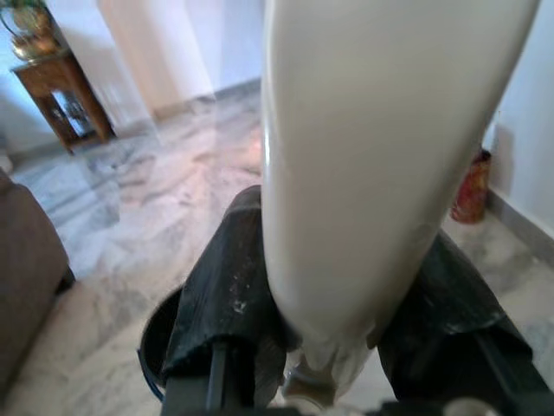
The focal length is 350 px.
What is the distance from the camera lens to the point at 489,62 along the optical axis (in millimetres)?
54

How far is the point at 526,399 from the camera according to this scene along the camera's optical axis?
0.081 m

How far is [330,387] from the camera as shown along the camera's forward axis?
7.5 centimetres

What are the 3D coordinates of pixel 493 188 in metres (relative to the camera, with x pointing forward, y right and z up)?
(1.067, 0.657, 0.047)

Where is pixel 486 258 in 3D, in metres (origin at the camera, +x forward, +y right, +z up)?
(0.972, 0.579, -0.152)

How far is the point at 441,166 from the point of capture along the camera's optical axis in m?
0.061

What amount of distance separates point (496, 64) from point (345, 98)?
23 mm

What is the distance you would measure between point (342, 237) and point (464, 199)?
112.0 cm

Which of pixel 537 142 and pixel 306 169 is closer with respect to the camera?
pixel 306 169

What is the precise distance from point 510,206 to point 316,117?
3.788 feet

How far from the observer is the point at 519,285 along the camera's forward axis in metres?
0.890

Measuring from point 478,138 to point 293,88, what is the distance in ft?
0.110

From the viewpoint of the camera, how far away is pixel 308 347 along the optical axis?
0.067 m

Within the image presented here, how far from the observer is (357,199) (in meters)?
0.064

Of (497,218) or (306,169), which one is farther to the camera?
(497,218)

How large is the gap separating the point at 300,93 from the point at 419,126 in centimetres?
2.0

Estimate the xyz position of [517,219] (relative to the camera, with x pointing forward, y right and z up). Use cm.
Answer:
(98.8, 67.4, -4.5)

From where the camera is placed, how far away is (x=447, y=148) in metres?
0.059

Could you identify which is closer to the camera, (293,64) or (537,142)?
(293,64)

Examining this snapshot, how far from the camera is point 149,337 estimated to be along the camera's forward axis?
0.742 meters

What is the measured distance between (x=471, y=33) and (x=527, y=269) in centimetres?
108.7
